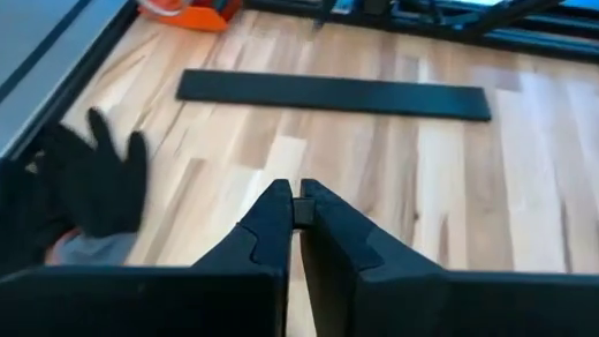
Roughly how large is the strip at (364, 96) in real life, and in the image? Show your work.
Actual size: about 40.2 cm
Edges: (179, 83), (487, 105)
Size in the image = sqrt((487 - 179)^2 + (105 - 83)^2) = 309 px
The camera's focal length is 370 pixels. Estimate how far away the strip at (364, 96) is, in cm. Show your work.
Distance from the camera = focal length * actual size / size in the image = 370 * 40.2 / 309 = 48.1 cm
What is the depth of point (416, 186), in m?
0.413
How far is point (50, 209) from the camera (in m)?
0.382
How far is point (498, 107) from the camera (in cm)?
47.4
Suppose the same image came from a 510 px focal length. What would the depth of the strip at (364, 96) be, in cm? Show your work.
Distance from the camera = focal length * actual size / size in the image = 510 * 40.2 / 309 = 66.3 cm
